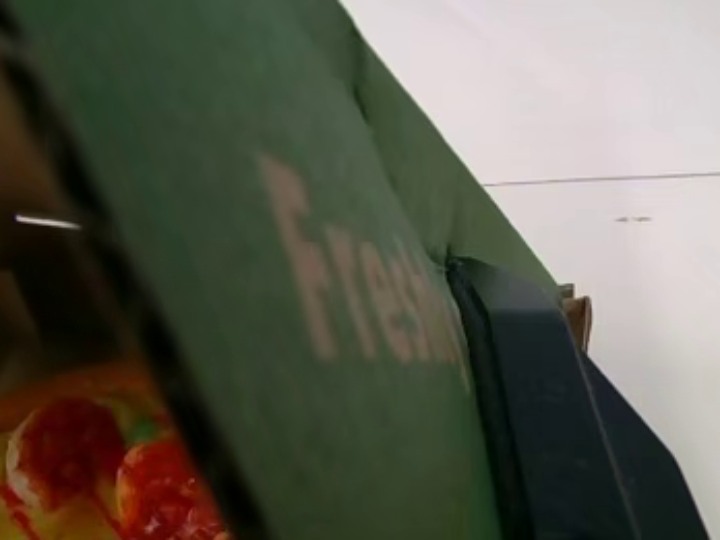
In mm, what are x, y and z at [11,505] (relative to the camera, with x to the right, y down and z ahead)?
(-94, 64, 225)

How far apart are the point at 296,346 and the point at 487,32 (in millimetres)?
374

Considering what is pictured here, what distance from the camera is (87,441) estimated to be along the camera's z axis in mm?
232

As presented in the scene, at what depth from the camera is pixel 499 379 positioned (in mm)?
69

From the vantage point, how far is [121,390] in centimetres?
24.3

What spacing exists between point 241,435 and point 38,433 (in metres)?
0.209

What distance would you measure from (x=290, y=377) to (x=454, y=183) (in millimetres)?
63

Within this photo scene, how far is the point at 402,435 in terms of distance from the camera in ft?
0.207

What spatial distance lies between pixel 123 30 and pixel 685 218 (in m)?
0.263

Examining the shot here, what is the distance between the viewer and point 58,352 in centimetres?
27.4

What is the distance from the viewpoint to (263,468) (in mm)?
47

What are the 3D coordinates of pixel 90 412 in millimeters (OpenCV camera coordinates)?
(-78, 41, 238)

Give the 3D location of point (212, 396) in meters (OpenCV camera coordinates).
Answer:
(-0.008, 0.007, 0.044)

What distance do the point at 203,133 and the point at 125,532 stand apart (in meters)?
0.185

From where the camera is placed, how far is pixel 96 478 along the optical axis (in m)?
0.226

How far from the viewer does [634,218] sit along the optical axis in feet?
0.937

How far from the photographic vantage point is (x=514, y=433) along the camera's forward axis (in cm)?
6.6

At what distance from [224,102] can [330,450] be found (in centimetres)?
2.7
